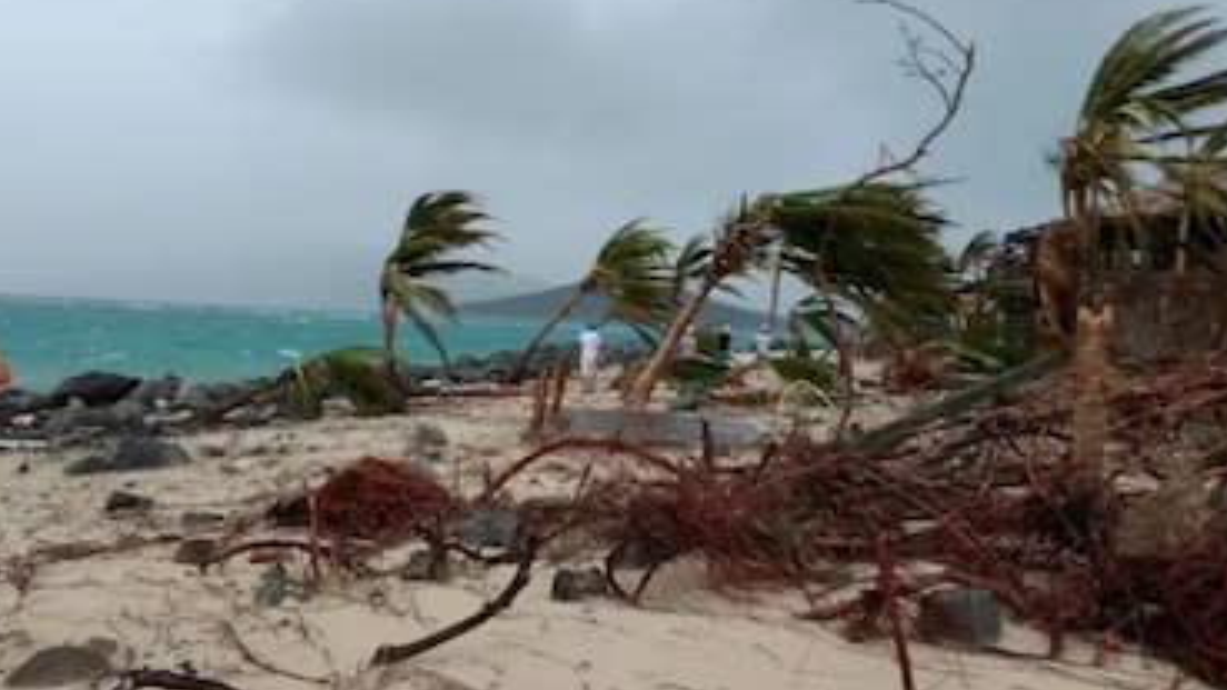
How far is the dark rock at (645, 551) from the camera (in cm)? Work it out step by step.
Endpoints: (607, 559), (674, 552)
Real span ≈ 21.0 cm
Span in pixels = √((674 − 607)² + (559 − 552)²) = 67 px
Focal length ≈ 1340 px
Distance = focal length × real span ÷ span in pixels = 1340 × 21.0 ÷ 67 = 420.0 cm
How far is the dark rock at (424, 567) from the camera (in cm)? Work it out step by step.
Endpoints: (400, 569), (450, 568)
Real span ≈ 16.0 cm
Span in pixels = √((450 − 400)² + (569 − 568)²) = 50 px
Distance = focal length × real span ÷ span in pixels = 1340 × 16.0 ÷ 50 = 428.8 cm
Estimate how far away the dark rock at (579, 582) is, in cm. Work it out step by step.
Endpoints: (550, 584), (607, 583)
Real span ≈ 16.8 cm
Span in pixels = √((607 − 550)² + (584 − 583)²) = 57 px
Distance = focal length × real span ÷ span in pixels = 1340 × 16.8 ÷ 57 = 394.9 cm
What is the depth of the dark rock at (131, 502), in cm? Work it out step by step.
Endpoints: (104, 502), (154, 502)
Real span ≈ 22.3 cm
Span in pixels = 154 − 104 = 50 px
Distance = focal length × real span ÷ span in pixels = 1340 × 22.3 ÷ 50 = 597.6 cm
